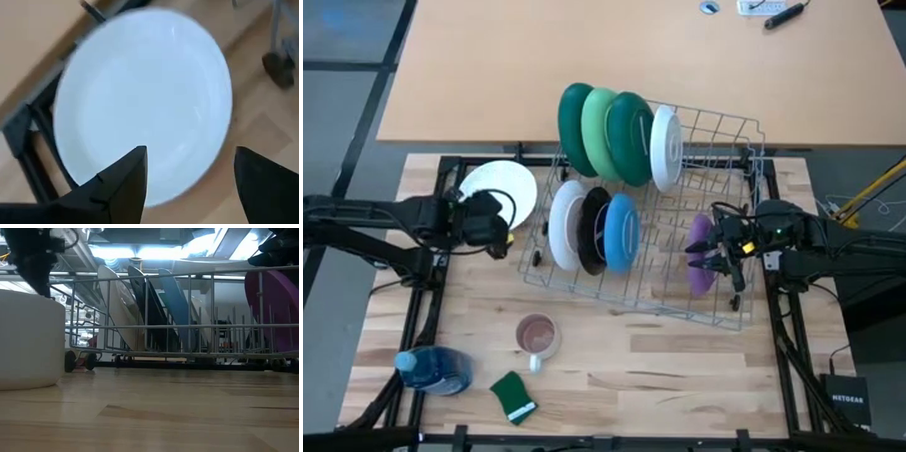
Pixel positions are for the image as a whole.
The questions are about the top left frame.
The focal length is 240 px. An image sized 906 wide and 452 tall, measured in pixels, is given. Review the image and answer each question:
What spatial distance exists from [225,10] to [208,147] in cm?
18.2

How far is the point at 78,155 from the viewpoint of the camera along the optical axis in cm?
31.2

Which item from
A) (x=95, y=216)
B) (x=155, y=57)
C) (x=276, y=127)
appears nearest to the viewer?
(x=95, y=216)

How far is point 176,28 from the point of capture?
29.0cm

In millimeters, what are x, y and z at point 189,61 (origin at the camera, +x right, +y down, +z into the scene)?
(48, -60, 288)

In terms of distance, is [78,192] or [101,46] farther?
[101,46]

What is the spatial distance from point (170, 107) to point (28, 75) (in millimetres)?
288

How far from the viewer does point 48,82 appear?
1.246ft

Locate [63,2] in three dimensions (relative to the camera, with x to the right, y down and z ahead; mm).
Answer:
(-155, -197, 446)

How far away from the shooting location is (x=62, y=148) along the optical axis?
0.311 meters

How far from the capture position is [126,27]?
31.2 cm

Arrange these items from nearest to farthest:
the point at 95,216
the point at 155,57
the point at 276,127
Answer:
the point at 95,216 → the point at 276,127 → the point at 155,57

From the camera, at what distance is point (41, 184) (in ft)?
1.106

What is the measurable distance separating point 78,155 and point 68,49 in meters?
0.214

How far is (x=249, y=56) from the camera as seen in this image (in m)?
0.282

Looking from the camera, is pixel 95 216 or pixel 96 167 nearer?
pixel 95 216

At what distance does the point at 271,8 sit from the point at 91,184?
12.09 inches

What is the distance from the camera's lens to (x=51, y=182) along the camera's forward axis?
0.347 m

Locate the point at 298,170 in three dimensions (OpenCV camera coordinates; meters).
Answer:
(0.151, 0.059, 0.234)

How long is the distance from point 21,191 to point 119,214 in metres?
0.368

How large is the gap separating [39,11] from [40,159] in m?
0.281

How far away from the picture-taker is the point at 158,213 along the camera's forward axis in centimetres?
28.1

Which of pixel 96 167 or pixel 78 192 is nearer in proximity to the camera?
pixel 78 192
